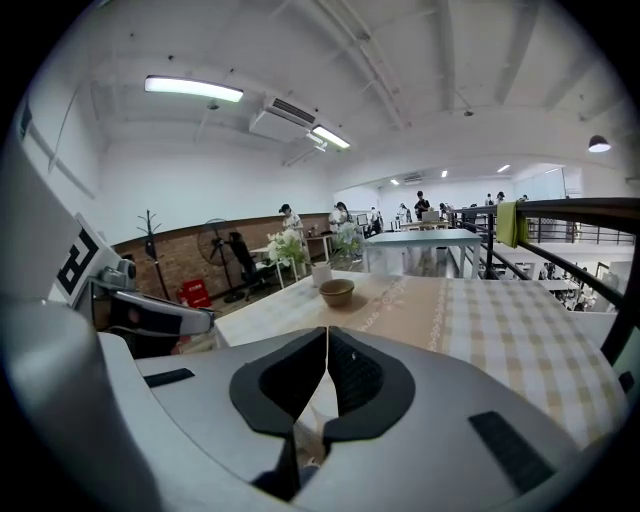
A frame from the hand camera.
1. From the camera, how far is the surface at (287,179)?
3.54 metres
2. Give me the depth of the surface at (311,178).
4.13 metres
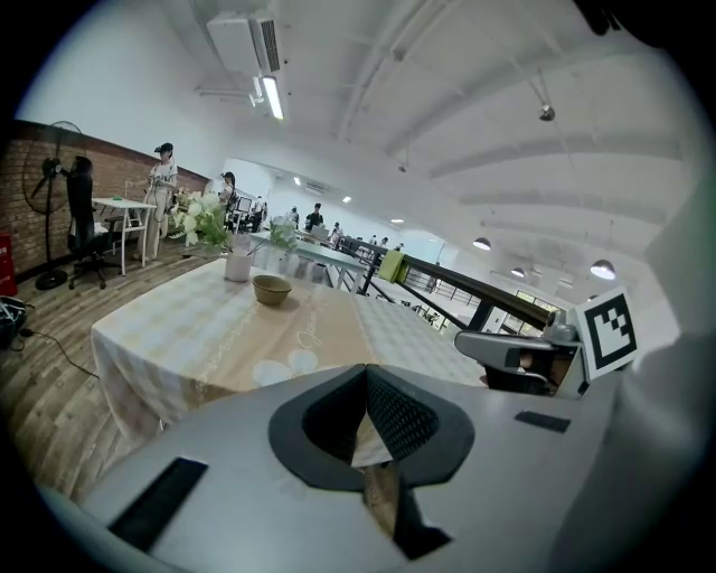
3. From the camera, how far is the surface at (417,412)?
0.06 metres
4. Give me the depth of the surface at (304,137).
3.16 metres
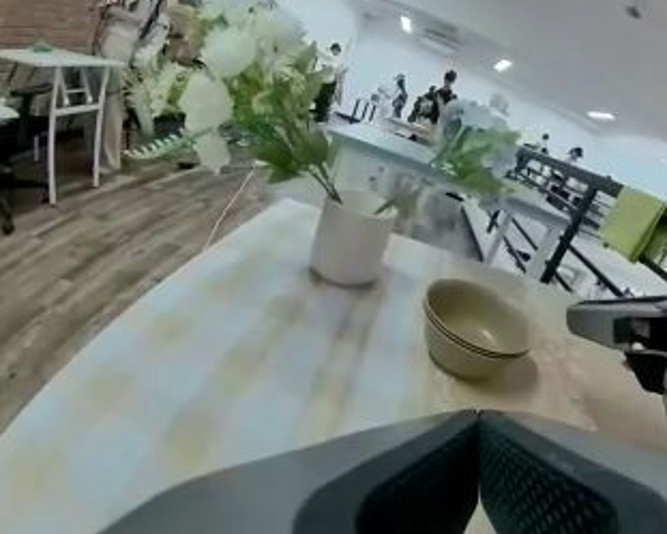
5. From the camera, how far is the surface at (189,159)?
2.83 metres
6. Give me the depth of the surface at (277,155).
0.32 metres
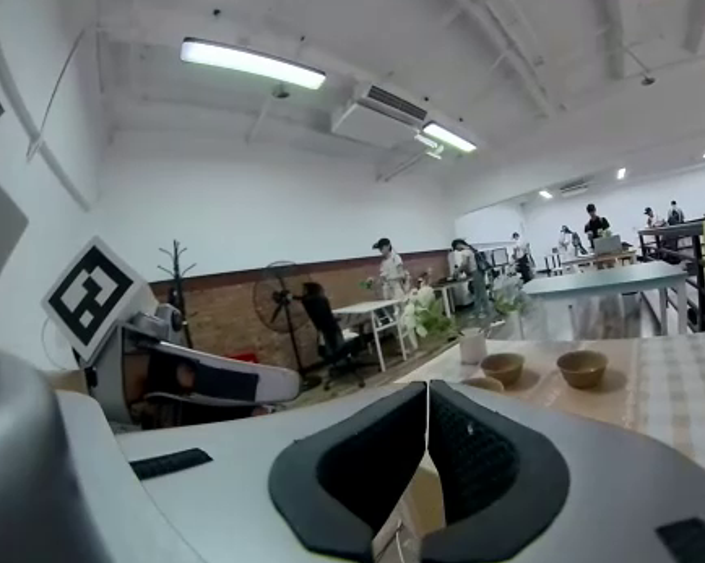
7. From the camera, how far is the surface at (382,189)?
3.99 metres
8. Give me the depth of the surface at (246,380).
0.18 metres
